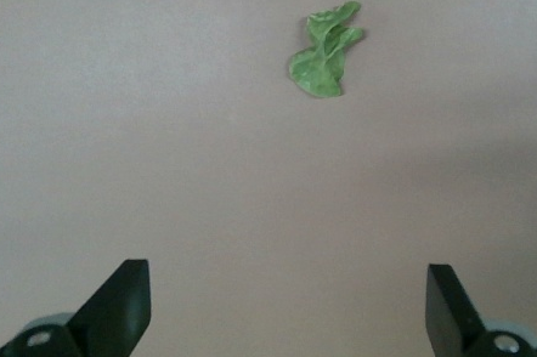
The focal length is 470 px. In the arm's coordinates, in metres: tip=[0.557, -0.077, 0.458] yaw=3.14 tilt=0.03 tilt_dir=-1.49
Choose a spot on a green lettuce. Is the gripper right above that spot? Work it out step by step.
Green lettuce: at (316, 68)
Going straight down, the gripper lands at: (312, 137)
Gap right in the picture ≈ 0.008 m
Gap up in the picture ≈ 0.090 m
Picture right, in the arm's axes = (cos(yaw), sin(yaw)) = (cos(3.14), sin(3.14)) = (-1.000, 0.002)
Picture up, in the arm's axes = (-sin(yaw), cos(yaw)) = (-0.002, -1.000)
Move = gap right × picture right + gap up × picture up = 0.008 × (-1.000, 0.002) + 0.090 × (-0.002, -1.000) = (-0.008, -0.090) m
Goal = tip + move = (0.557, -0.077) + (-0.008, -0.090) = (0.549, -0.167) m
Length of the move = √((-0.008)² + (-0.090)²) = 0.090 m
Lined up (within 0.02 m)? 0.090 ≥ 0.02, so no
